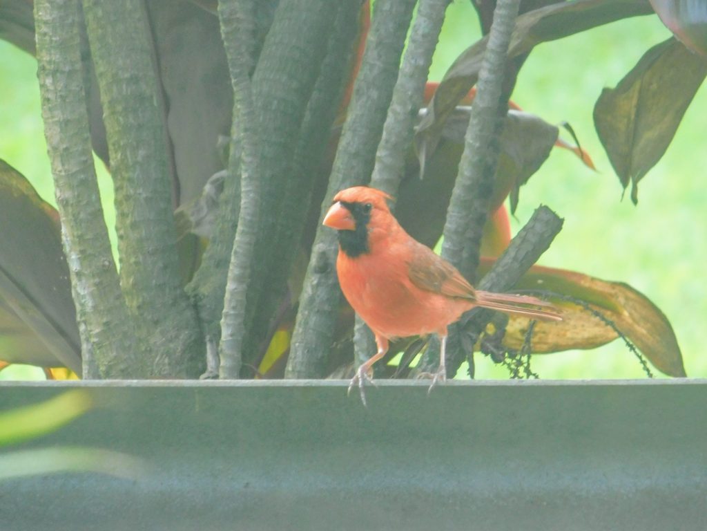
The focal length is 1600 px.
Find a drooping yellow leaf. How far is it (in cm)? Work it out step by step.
Location: (592, 326)
Edges: (480, 271), (676, 341)
Apparent span = sqrt((676 - 480)**2 + (341 - 271)**2) = 208 px
True span ~ 19.0 cm
Depth = focal length * true span / apparent span = 1600 * 19.0 / 208 = 146.2 cm
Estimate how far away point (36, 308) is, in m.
1.418
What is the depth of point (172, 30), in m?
1.530
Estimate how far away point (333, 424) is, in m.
1.063
